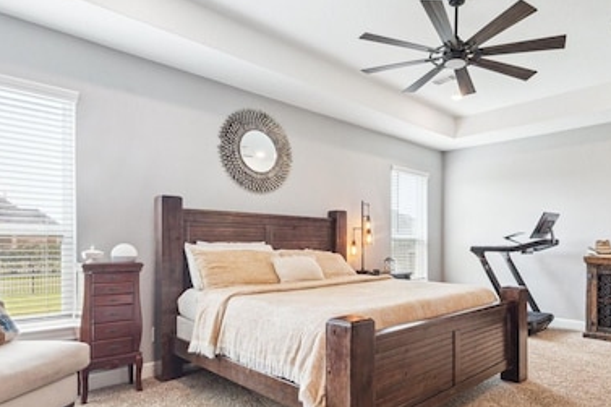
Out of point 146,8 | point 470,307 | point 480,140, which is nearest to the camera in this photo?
point 470,307

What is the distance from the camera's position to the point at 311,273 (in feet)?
13.0

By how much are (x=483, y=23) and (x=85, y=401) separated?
4.18m

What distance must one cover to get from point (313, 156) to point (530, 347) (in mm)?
3242

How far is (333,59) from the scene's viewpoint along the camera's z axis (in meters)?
4.45

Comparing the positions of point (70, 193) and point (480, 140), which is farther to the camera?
point (480, 140)

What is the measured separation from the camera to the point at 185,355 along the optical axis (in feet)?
11.4

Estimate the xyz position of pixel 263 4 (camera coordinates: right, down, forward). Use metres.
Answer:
(-0.28, -1.53, 3.54)

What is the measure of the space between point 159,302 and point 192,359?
0.65 m

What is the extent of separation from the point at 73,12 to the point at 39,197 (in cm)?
133

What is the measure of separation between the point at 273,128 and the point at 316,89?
2.19 ft

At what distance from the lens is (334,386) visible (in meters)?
1.95

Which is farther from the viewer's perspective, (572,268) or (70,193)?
(572,268)

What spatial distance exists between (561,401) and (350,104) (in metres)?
3.52

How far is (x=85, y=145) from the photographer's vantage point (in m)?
3.69

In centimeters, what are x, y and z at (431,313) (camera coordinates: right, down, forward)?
(82, 71, 257)

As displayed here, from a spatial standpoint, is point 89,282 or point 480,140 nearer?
point 89,282

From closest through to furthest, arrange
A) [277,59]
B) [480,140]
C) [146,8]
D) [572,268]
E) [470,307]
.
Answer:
[470,307], [146,8], [277,59], [572,268], [480,140]

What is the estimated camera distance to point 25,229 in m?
3.43

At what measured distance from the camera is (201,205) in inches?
167

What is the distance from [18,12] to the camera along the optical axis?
11.2ft

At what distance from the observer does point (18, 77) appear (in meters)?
3.48

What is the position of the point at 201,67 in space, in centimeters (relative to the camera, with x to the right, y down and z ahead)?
(-86, -118, 408)
